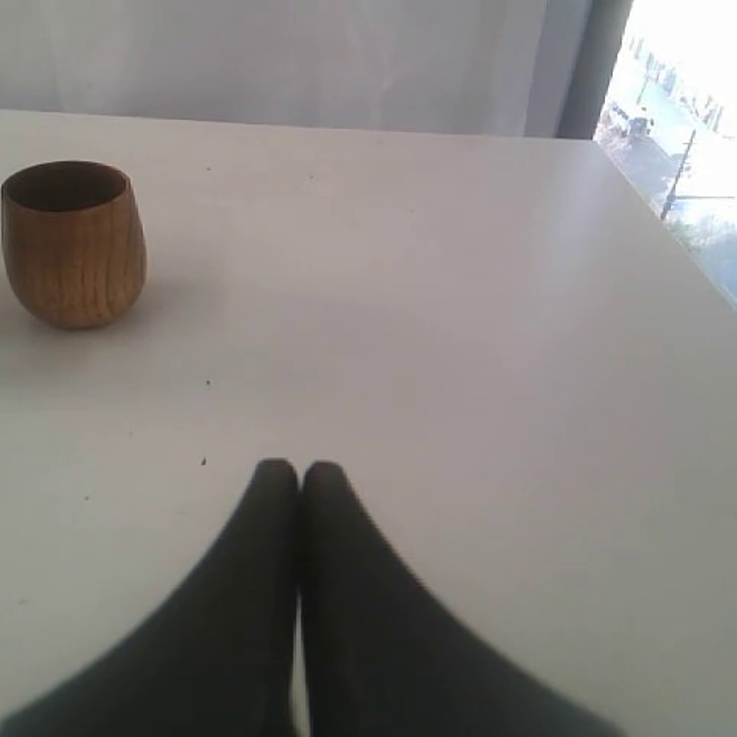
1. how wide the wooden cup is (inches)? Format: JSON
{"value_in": 3.2}
